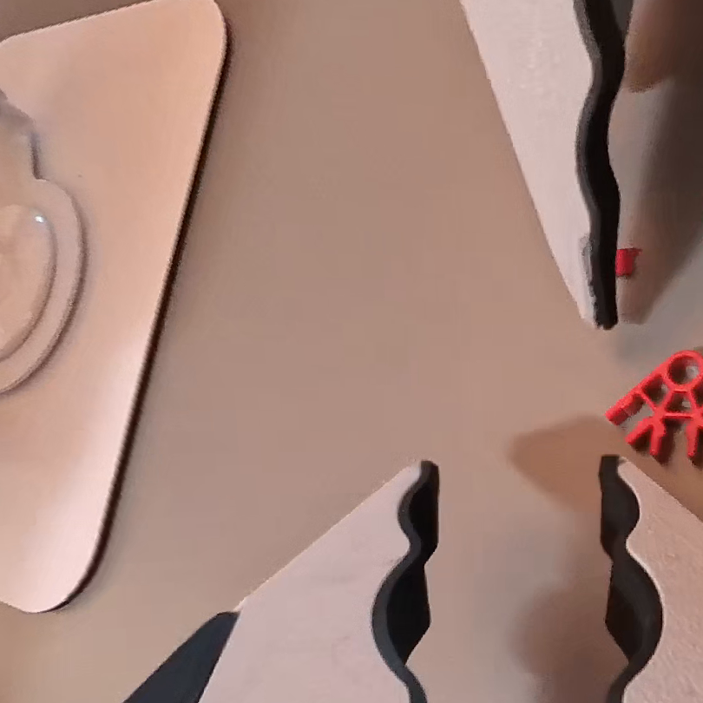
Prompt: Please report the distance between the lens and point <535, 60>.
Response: 0.130 metres

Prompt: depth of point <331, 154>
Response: 0.244 metres

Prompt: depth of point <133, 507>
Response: 0.248 metres

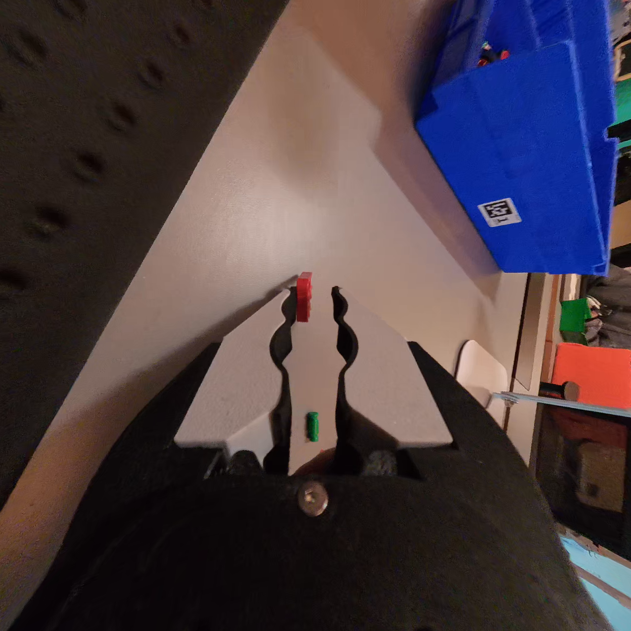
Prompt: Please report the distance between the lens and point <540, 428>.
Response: 1.116 metres

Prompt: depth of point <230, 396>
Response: 0.074 metres

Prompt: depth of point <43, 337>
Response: 0.083 metres

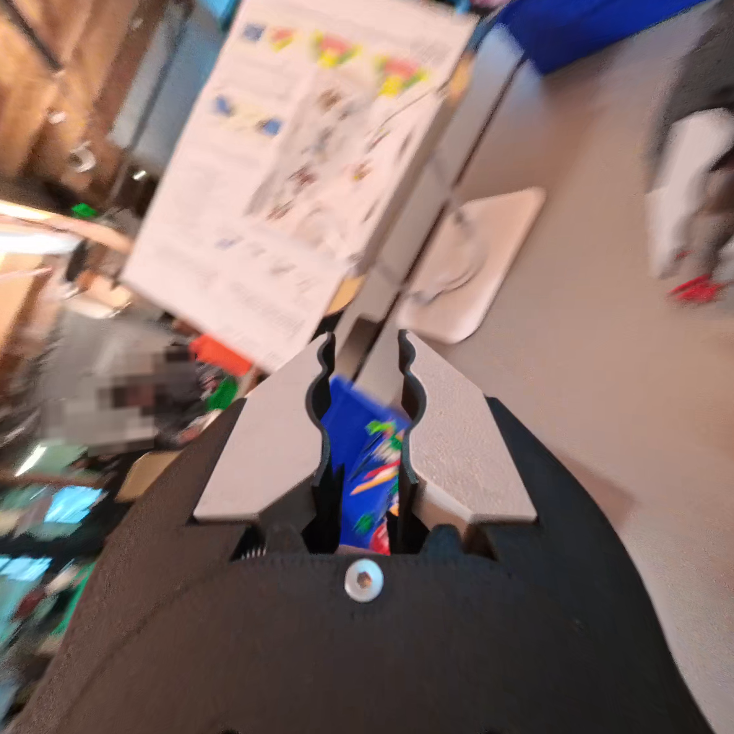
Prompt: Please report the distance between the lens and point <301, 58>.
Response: 0.363 metres

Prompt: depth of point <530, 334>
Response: 0.335 metres

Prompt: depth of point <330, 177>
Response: 0.350 metres

